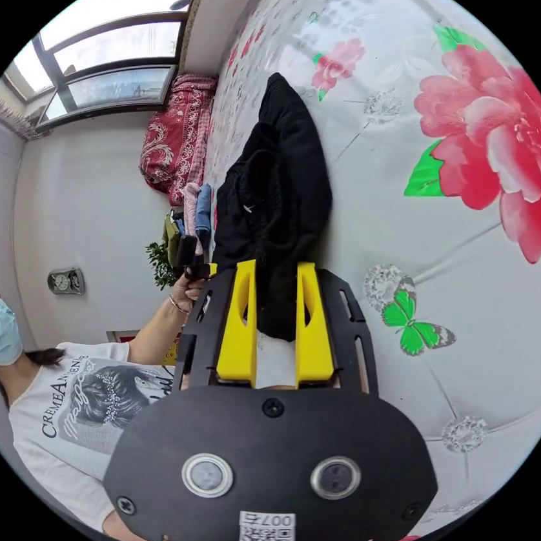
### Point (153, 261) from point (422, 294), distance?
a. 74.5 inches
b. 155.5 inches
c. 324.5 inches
a.

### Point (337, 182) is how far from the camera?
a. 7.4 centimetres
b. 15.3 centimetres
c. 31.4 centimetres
b.

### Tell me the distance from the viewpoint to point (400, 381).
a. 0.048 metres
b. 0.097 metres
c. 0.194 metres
b.

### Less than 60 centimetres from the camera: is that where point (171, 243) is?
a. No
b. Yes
a.

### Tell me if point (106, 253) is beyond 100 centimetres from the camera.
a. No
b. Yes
b.

